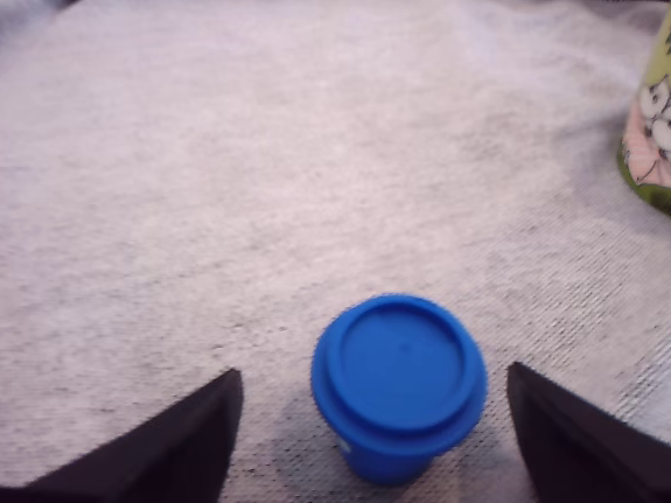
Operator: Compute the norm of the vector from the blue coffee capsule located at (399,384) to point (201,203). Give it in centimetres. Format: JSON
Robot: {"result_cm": 11.4}
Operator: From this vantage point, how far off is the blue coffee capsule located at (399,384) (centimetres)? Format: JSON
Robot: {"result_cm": 10.3}
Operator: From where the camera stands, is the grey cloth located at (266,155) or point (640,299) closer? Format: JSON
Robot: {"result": "point (640,299)"}
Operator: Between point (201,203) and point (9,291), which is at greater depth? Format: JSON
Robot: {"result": "point (201,203)"}
